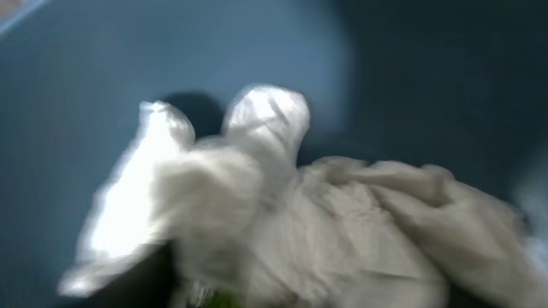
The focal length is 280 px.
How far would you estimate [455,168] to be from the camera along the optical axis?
0.096 meters

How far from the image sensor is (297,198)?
0.083 meters

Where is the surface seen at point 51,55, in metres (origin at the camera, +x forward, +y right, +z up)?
(0.088, -0.072, 0.032)

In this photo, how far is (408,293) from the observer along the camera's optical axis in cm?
6.9

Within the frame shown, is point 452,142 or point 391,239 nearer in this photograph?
point 391,239

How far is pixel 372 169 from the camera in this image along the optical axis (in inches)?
3.48

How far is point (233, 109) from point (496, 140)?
0.092 metres

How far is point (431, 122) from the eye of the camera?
3.74 inches

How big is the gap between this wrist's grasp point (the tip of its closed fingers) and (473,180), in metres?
0.074

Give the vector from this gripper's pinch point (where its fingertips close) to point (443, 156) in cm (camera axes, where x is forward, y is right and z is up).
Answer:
(0.1, 5.9, 3.3)

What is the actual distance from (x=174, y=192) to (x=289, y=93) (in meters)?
0.047

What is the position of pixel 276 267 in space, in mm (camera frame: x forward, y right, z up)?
(76, 0, -31)

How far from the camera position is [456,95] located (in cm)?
9.4

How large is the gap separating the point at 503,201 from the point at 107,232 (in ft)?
0.440

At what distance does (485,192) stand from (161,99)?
115 mm

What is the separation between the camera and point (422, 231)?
0.255 feet

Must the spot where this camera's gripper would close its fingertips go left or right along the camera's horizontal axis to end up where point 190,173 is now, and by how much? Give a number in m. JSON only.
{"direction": "left", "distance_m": 0.024}

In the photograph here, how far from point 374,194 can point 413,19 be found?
0.197ft

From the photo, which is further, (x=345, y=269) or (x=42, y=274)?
(x=42, y=274)

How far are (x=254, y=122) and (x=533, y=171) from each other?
101mm

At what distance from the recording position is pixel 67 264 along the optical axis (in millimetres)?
96

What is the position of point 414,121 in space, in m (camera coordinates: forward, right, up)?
(0.095, 0.047, 0.011)

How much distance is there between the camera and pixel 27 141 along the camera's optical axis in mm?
91
